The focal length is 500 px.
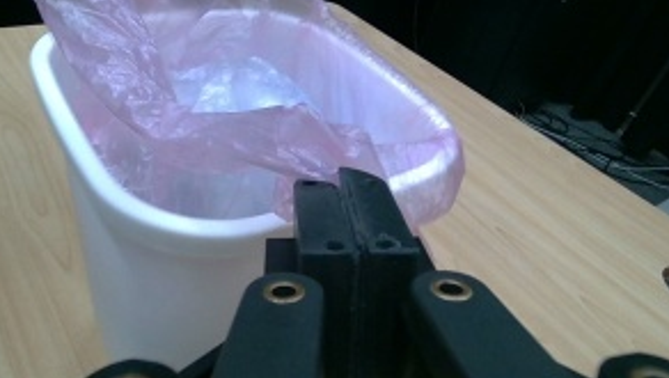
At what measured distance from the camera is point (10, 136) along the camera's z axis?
0.346 meters

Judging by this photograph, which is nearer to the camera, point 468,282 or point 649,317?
point 468,282

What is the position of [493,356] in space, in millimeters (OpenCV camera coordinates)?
(18, 19, 58)

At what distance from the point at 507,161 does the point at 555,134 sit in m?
1.695

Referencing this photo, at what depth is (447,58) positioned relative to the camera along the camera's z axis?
167.2 cm

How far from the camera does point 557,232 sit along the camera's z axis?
0.419 meters

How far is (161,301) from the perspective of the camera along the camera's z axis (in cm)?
12.5

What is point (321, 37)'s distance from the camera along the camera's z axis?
0.203m

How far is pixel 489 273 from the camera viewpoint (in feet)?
1.189

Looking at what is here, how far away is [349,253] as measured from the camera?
0.257ft

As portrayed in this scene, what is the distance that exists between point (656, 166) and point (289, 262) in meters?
2.274

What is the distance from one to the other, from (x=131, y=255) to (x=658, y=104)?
2.259 m

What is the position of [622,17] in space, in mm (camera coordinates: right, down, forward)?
(1103, -664, 1988)

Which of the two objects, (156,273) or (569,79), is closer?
(156,273)

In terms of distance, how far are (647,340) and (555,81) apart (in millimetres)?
1988

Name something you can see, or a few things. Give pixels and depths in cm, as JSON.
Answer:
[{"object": "bin", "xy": [154, 282], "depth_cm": 11.8}, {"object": "bag", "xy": [189, 51], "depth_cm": 19.1}]

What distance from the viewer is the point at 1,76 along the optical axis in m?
0.396

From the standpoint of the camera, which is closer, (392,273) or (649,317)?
(392,273)
